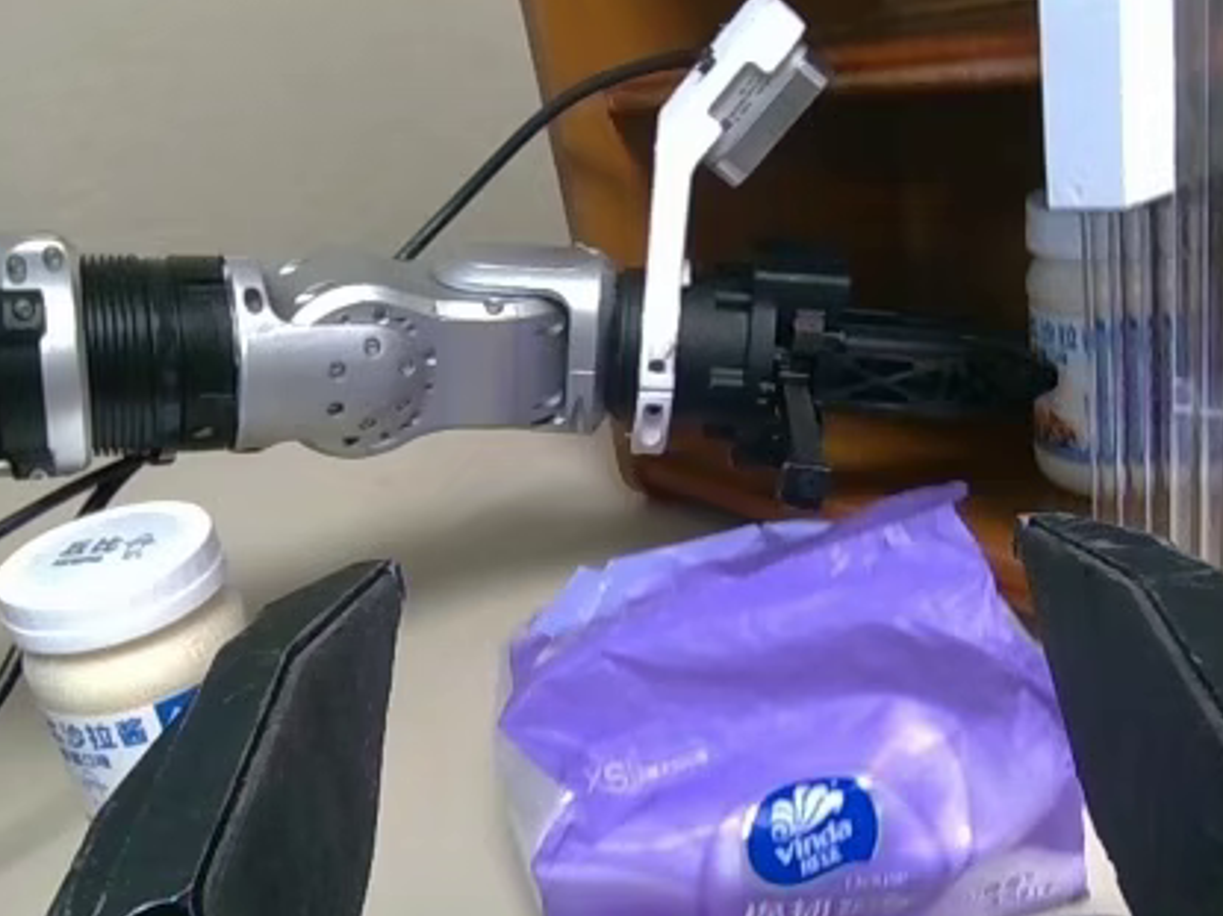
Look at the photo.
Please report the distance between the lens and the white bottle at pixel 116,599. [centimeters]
27.4 cm
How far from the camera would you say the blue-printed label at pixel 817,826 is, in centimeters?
21.3 cm
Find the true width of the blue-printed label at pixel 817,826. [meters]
0.017 m
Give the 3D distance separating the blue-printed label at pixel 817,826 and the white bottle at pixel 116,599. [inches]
6.6 in
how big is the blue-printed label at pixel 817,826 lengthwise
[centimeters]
2.5 cm
